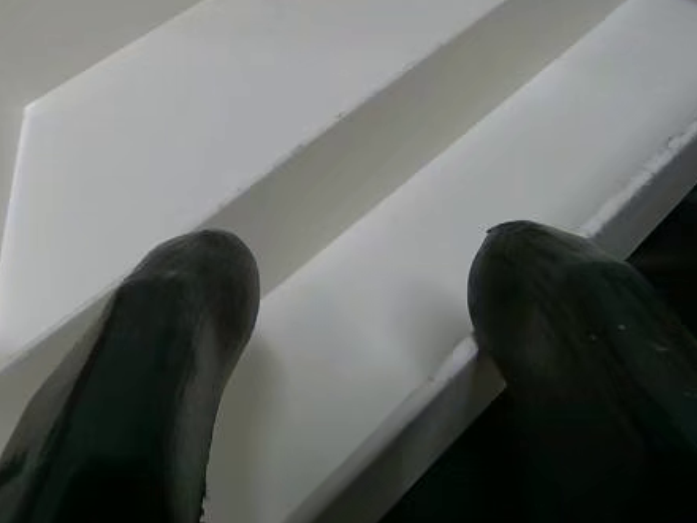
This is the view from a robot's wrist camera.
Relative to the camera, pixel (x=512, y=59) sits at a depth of 16.8 cm.
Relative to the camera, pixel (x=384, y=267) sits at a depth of 14.4 cm.
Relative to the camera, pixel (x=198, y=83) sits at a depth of 19.2 cm.
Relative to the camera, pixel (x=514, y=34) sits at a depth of 16.6 cm.
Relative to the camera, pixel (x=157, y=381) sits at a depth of 6.2 cm.
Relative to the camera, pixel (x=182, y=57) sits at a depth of 19.8 cm.
